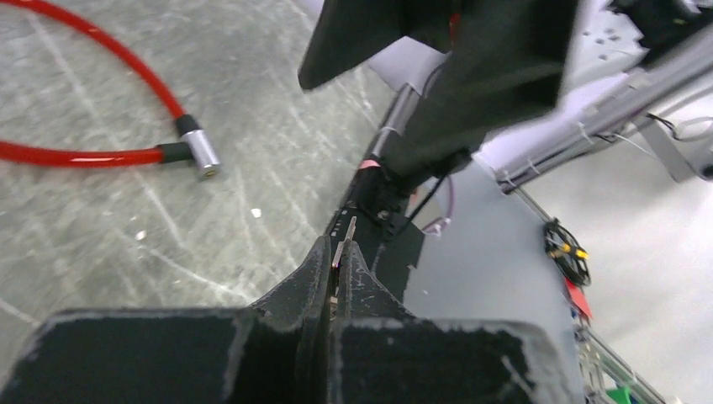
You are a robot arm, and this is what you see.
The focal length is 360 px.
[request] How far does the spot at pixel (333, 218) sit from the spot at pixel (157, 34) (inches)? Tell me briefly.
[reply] ~11.0 inches
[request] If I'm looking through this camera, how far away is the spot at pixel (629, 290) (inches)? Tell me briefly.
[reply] The camera is 39.3 inches from the spot at pixel (629, 290).
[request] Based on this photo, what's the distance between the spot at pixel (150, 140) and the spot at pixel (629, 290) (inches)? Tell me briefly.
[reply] approx 47.2 inches
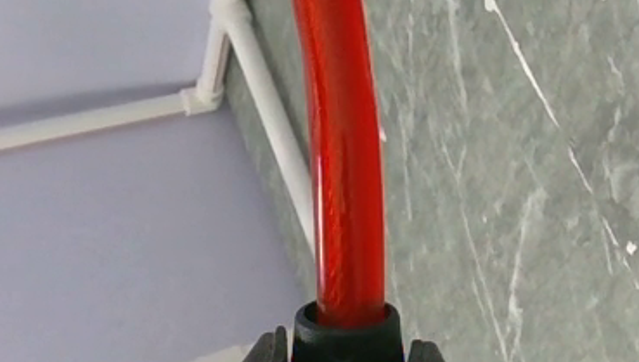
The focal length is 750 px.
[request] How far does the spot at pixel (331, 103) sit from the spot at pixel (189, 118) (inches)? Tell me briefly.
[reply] ~33.6 inches
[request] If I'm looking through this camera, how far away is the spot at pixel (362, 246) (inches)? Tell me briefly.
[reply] The camera is 5.1 inches from the spot at pixel (362, 246).
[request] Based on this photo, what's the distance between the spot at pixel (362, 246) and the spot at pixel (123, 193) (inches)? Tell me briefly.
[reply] approx 31.8 inches
